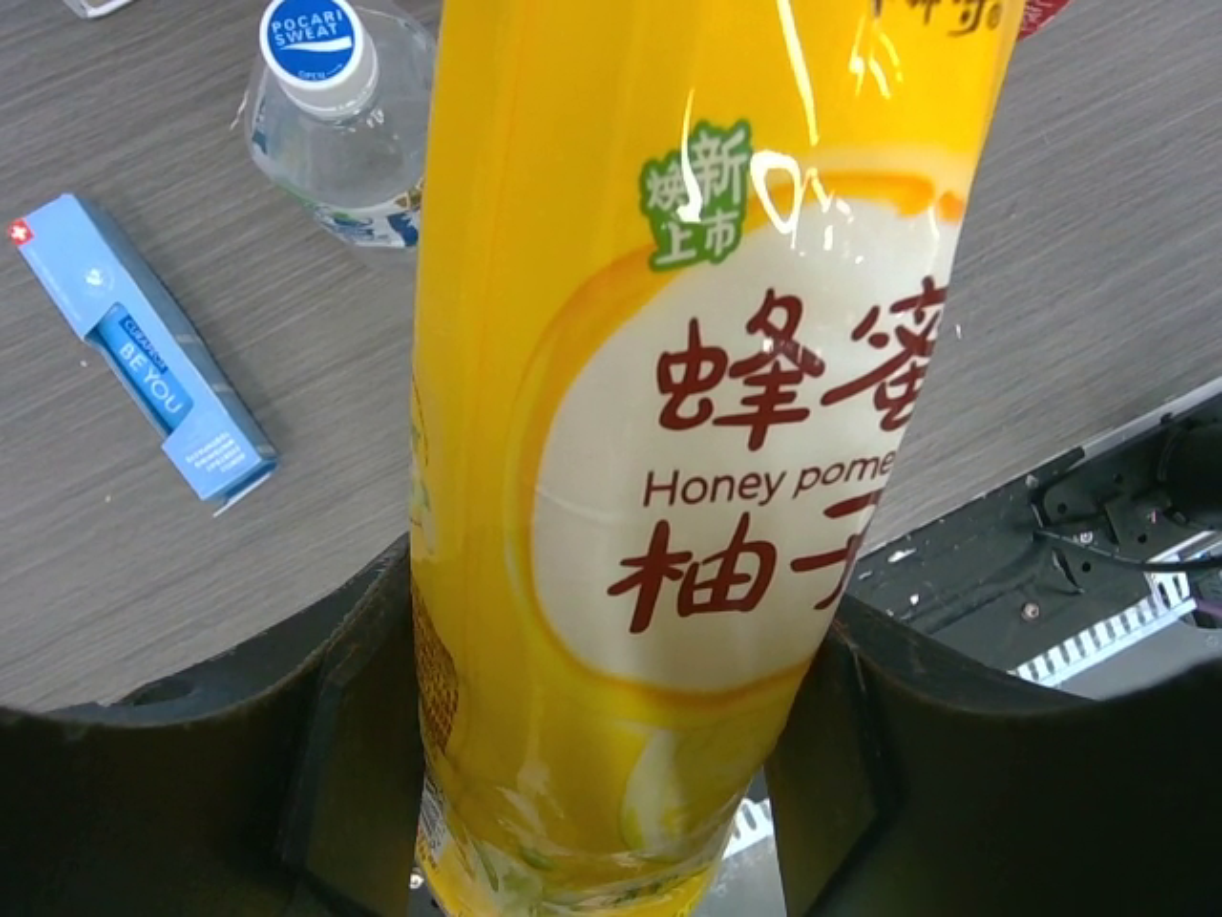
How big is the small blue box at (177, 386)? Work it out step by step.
Real span ~ 16.5 cm
Edge pixels: (44, 207), (253, 488)
Span in pixels = sqrt((253 - 44)**2 + (488 - 207)**2) = 350 px
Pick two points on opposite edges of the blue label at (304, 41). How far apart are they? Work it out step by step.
Real span ~ 2.4 cm
Edge pixels: (268, 41), (354, 41)
Span in pixels = 354 - 268 = 86 px
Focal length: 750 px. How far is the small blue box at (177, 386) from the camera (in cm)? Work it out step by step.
Distance from the camera = focal length * real span / span in pixels = 750 * 16.5 / 350 = 35.4 cm
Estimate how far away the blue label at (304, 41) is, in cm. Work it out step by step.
Distance from the camera = focal length * real span / span in pixels = 750 * 2.4 / 86 = 20.9 cm
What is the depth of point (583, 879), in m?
0.10
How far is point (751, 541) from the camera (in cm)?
7.3
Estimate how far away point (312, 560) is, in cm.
41.3
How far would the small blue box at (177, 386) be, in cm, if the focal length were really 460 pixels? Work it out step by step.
Distance from the camera = focal length * real span / span in pixels = 460 * 16.5 / 350 = 21.7 cm
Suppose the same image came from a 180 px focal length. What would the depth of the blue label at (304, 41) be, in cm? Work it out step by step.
Distance from the camera = focal length * real span / span in pixels = 180 * 2.4 / 86 = 5.0 cm
